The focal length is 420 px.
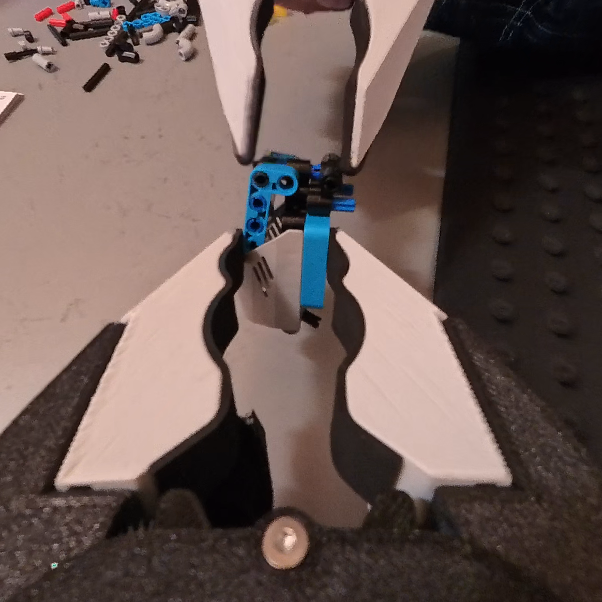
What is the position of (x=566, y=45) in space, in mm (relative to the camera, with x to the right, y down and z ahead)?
(166, -161, 255)

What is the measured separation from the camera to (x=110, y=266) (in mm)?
211

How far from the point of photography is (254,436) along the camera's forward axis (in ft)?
0.570

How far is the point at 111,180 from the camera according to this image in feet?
0.785

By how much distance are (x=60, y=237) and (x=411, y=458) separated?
0.219m

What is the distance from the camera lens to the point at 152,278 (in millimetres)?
209

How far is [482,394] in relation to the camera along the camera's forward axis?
78 mm

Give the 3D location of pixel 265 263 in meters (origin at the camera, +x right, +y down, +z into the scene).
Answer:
(-0.012, -0.013, 0.138)

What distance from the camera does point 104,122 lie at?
264 mm

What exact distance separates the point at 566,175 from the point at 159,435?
246mm

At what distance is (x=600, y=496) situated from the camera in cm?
6.4

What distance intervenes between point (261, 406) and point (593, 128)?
24.9cm

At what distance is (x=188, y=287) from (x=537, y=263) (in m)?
0.168

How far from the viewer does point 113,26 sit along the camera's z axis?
0.312m

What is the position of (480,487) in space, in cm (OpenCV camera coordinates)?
(2.6, 2.7, 6.5)

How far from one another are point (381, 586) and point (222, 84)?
12.7 cm

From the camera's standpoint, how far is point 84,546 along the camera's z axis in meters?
0.056
